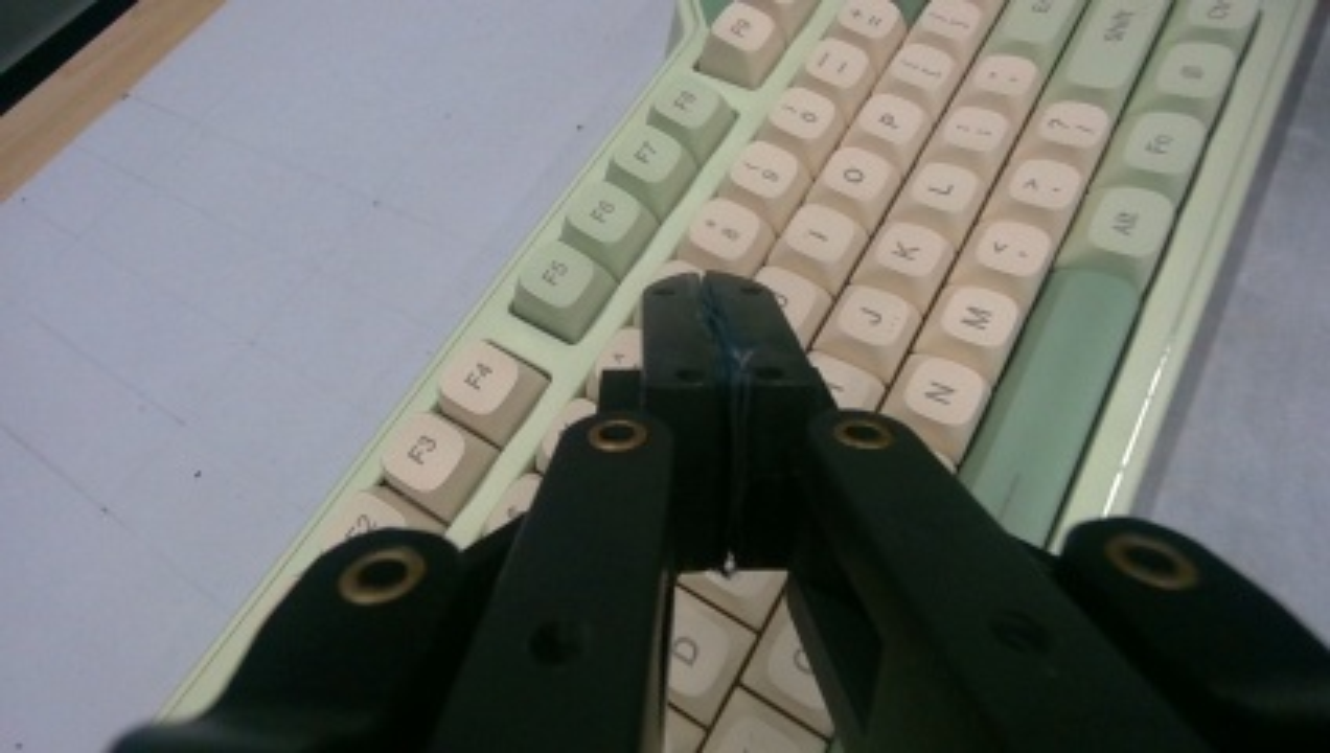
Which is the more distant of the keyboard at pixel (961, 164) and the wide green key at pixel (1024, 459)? The keyboard
